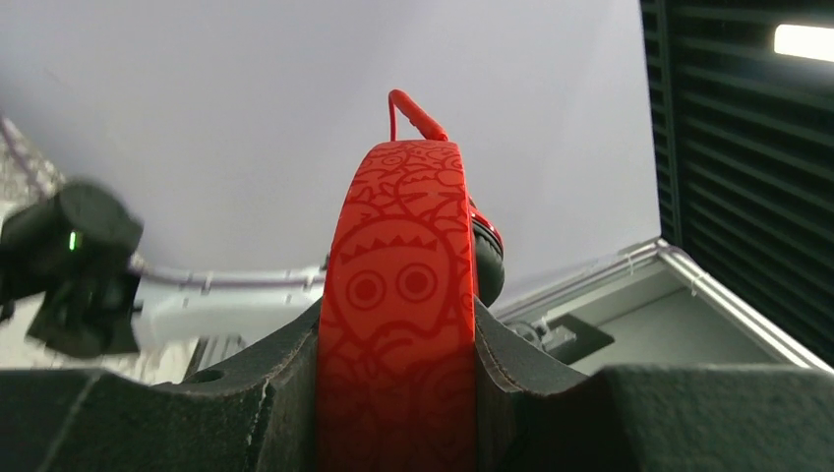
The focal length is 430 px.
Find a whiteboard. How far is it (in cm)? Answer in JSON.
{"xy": [201, 102], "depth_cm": 66.7}
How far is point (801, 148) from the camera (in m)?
1.827
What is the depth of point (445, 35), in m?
0.658
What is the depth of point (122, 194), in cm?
72.5
